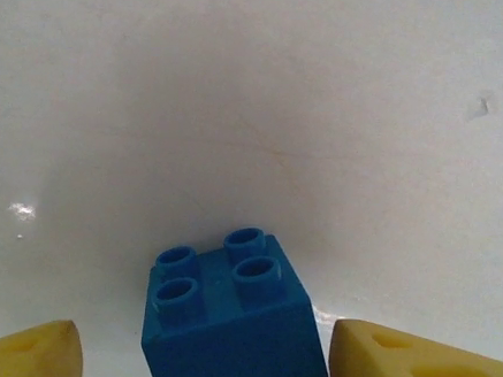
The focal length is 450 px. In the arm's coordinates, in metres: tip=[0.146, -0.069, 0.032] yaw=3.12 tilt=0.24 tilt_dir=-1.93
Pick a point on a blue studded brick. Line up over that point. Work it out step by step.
Blue studded brick: at (237, 360)
Going straight down, the gripper lands at: (204, 343)
Gap right in the picture ≈ 0.005 m
Gap up in the picture ≈ 0.004 m
Picture right, in the arm's axes = (cos(yaw), sin(yaw)) = (cos(3.12), sin(3.12)) = (-1.000, 0.022)
Picture up, in the arm's axes = (-sin(yaw), cos(yaw)) = (-0.022, -1.000)
Move = gap right × picture right + gap up × picture up = 0.005 × (-1.000, 0.022) + 0.004 × (-0.022, -1.000) = (-0.005, -0.004) m
Target = tip + move = (0.146, -0.069) + (-0.005, -0.004) = (0.141, -0.073) m
Length of the move = √((-0.005)² + (-0.004)²) = 0.006 m
Lined up before moving (within 0.02 m)? 0.006 < 0.02, so yes
